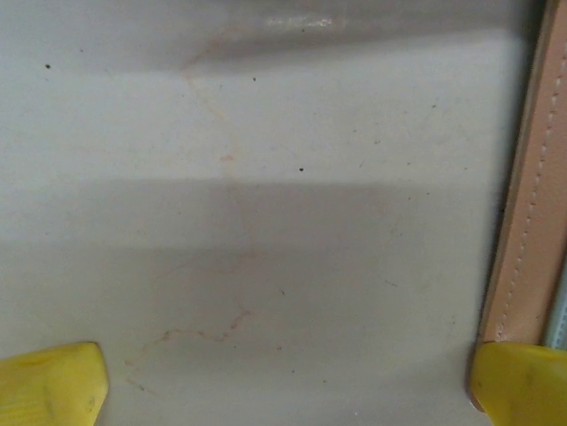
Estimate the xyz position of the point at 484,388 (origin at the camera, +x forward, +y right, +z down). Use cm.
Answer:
(8.1, 4.4, 3.9)

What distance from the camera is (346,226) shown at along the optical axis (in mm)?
70

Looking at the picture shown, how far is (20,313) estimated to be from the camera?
7.8cm

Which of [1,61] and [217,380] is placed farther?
[217,380]

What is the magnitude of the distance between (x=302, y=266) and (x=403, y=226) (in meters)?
0.021

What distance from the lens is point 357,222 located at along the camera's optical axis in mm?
70

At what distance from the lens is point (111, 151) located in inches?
2.60

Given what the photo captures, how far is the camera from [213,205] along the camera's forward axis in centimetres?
6.9

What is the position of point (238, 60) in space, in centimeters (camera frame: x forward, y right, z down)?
(6.1, -0.7, -2.5)

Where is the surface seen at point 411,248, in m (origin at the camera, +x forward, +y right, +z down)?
(0.072, 0.025, 0.007)

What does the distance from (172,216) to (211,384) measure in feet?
0.133

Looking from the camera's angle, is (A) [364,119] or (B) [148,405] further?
(B) [148,405]

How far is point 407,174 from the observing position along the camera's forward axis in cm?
6.7

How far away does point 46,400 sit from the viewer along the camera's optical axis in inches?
2.83

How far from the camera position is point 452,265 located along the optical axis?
7.3cm

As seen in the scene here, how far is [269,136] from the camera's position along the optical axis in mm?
65

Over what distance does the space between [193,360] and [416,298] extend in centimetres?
4.9

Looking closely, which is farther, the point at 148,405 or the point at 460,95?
the point at 148,405

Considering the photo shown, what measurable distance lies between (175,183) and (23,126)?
0.027m

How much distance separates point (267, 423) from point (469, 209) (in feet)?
0.218
